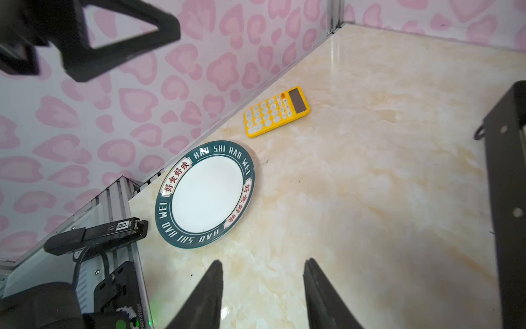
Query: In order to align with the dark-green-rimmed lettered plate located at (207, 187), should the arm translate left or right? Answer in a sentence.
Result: The answer is left.
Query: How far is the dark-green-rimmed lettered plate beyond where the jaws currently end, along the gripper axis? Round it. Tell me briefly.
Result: Approximately 9 inches.
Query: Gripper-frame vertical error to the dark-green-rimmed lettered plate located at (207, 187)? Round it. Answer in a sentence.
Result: Shift 4 inches down.
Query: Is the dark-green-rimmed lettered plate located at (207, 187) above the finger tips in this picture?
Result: Yes.
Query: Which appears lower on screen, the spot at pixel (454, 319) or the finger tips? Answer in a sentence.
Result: In the image, the spot at pixel (454, 319) appears lower than the finger tips.
